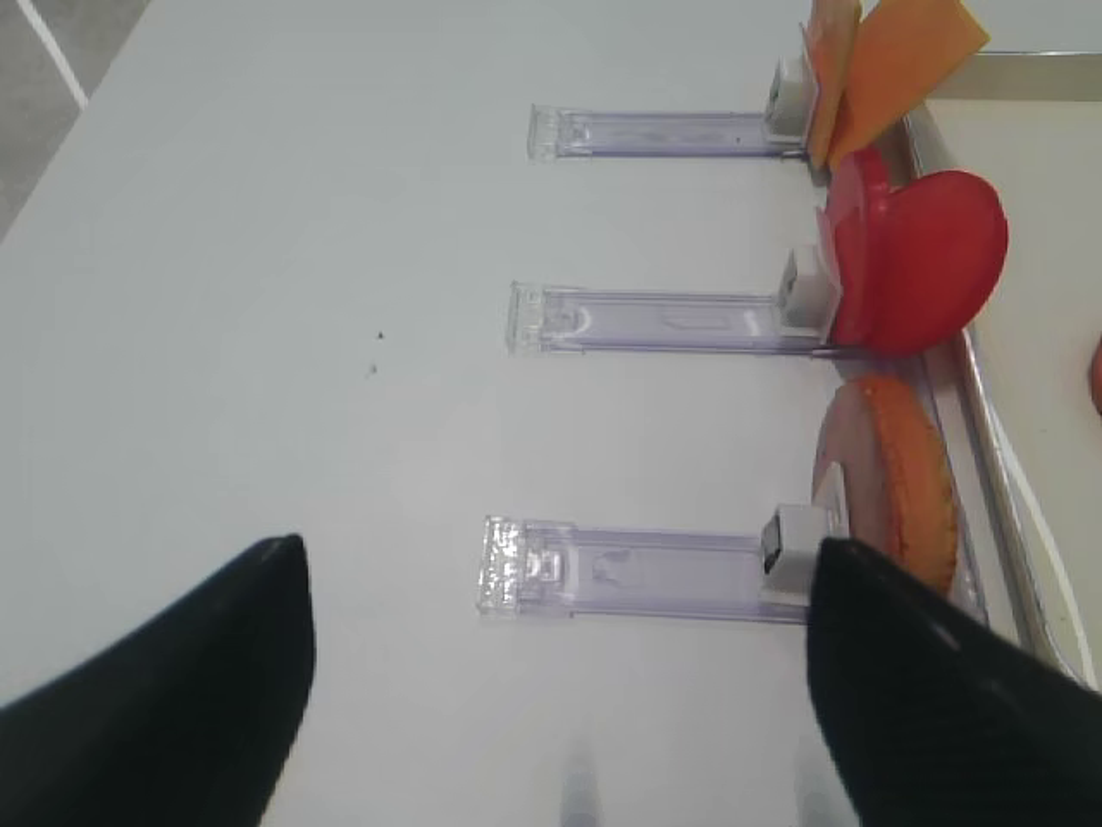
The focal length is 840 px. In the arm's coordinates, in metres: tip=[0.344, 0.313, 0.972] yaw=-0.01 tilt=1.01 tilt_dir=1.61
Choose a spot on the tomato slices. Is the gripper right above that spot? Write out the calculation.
Tomato slices: pixel (911, 257)
Where the gripper would land: (598, 818)
Offset right in the picture ≈ 0.141 m
Offset up in the picture ≈ 0.200 m
Picture right, in the arm's axes = (cos(yaw), sin(yaw)) = (cos(-0.01), sin(-0.01)) = (1.000, -0.010)
Picture up, in the arm's axes = (-sin(yaw), cos(yaw)) = (0.010, 1.000)
Move = offset right × picture right + offset up × picture up = 0.141 × (1.000, -0.010) + 0.200 × (0.010, 1.000) = (0.143, 0.199) m
New position = tip + move = (0.344, 0.313) + (0.143, 0.199) = (0.487, 0.512) m
Distance to move = √(0.143² + 0.199²) = 0.245 m
Lined up (within 0.02 m)? 0.245 ≥ 0.02, so no
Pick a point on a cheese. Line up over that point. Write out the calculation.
Cheese: pixel (887, 59)
Where the gripper would land: (598, 818)
Offset right in the picture ≈ 0.154 m
Offset up in the picture ≈ 0.314 m
Picture right, in the arm's axes = (cos(yaw), sin(yaw)) = (cos(-0.01), sin(-0.01)) = (1.000, -0.010)
Picture up, in the arm's axes = (-sin(yaw), cos(yaw)) = (0.010, 1.000)
Move = offset right × picture right + offset up × picture up = 0.154 × (1.000, -0.010) + 0.314 × (0.010, 1.000) = (0.157, 0.312) m
New position = tip + move = (0.344, 0.313) + (0.157, 0.312) = (0.501, 0.625) m
Distance to move = √(0.157² + 0.312²) = 0.349 m
Lined up already (within 0.02 m)? 0.349 ≥ 0.02, so no
